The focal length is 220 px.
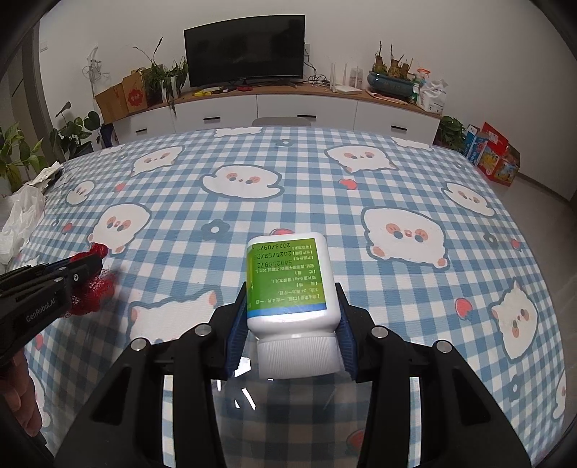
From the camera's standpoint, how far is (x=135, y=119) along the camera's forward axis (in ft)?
3.57

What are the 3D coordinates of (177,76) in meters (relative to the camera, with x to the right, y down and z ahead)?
(-0.727, -0.984, 0.980)

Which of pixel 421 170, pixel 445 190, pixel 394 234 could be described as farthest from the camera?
pixel 421 170

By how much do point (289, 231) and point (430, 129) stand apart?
4.693ft

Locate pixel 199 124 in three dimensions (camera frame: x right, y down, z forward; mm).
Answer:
(-595, -688, 1178)

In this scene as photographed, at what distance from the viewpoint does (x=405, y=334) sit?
0.476 feet

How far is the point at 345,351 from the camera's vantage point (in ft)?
0.25

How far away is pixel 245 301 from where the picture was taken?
9.4 centimetres

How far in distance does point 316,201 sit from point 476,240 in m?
0.21

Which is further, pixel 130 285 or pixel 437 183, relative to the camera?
pixel 437 183

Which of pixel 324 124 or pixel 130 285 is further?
pixel 324 124

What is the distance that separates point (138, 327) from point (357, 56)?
1.55 m

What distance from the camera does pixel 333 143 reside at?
0.34 meters

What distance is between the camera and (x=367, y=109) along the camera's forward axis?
3.569 ft

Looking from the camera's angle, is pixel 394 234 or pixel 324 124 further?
pixel 324 124

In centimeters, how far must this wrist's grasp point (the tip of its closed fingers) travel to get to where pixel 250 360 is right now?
6.0

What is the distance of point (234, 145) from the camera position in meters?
0.33

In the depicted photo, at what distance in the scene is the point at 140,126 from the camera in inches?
44.64

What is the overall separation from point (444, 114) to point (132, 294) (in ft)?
6.30

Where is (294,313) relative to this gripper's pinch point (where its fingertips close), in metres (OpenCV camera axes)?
(-0.001, -0.005, -0.045)

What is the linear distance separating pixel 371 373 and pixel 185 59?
5.457ft

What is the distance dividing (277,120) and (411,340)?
40.79 inches

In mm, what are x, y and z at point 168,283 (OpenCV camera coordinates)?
(-111, 43, 170)

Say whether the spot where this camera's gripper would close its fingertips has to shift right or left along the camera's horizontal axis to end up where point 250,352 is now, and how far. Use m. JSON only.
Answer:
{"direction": "left", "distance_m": 0.032}

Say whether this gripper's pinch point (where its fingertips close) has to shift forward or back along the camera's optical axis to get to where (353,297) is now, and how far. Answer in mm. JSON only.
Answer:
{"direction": "forward", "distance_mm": 39}

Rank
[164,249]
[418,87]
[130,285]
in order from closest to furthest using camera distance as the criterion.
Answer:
1. [130,285]
2. [164,249]
3. [418,87]

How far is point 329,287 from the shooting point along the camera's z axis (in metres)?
0.09
